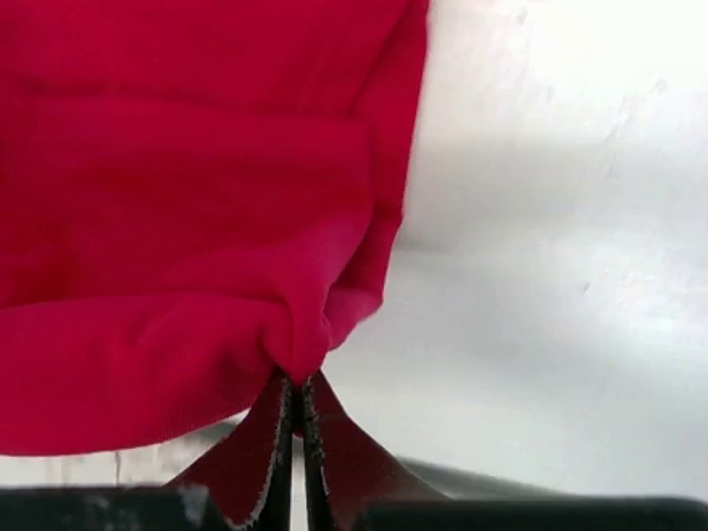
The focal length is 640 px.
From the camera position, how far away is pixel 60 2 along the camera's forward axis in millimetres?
268

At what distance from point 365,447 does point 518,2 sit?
0.209 m

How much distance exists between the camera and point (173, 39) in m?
0.263

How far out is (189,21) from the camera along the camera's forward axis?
26.0 cm

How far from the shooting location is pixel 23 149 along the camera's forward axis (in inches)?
10.94

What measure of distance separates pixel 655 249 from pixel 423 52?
0.121 meters

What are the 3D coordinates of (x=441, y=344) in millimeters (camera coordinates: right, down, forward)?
(38, 35, 285)

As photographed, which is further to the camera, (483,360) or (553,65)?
(483,360)

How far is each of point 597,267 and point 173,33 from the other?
0.200 m

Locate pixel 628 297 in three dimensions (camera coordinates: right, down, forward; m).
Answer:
(0.112, 0.013, 0.267)

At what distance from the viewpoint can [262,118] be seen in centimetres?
26.2

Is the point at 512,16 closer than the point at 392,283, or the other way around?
the point at 512,16

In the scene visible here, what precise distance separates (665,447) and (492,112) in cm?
16.1

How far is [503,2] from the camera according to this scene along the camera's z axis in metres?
0.251

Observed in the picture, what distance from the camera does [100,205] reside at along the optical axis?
0.898ft

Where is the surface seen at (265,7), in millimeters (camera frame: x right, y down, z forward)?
(-36, -102, 254)

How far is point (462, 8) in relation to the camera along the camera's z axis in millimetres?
254

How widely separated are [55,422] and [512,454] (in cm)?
20.0

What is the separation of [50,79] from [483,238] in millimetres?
202

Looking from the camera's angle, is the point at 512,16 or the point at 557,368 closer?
the point at 512,16

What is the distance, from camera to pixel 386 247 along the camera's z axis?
0.878 ft
